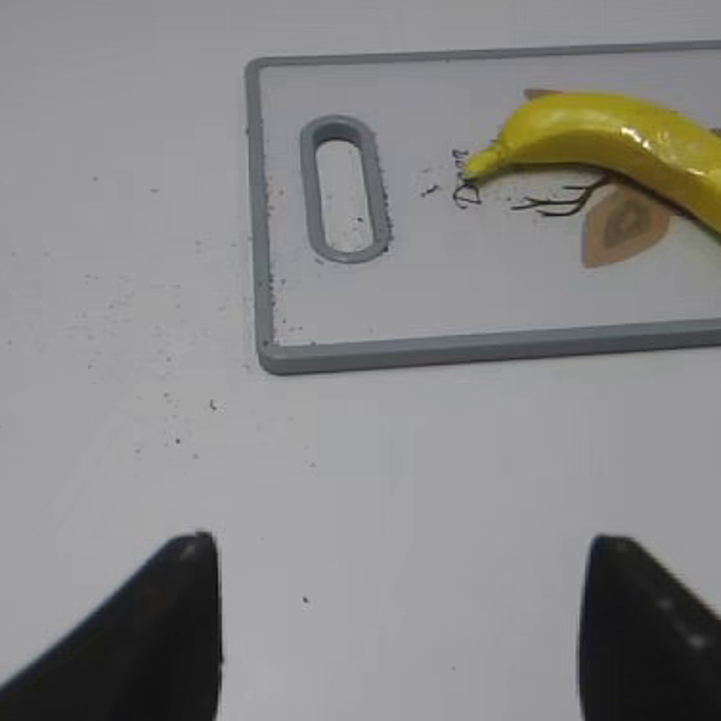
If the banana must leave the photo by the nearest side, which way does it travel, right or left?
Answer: Right
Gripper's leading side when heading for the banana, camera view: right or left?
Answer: Right
